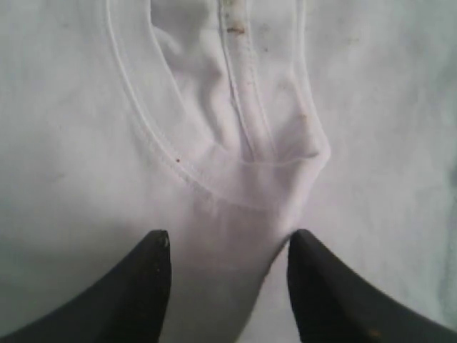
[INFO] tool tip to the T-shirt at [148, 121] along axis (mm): 34
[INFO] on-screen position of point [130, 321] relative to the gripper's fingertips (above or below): below
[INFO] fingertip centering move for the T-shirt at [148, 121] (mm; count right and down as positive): [-32, -39]
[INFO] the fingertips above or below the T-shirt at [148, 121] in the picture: below
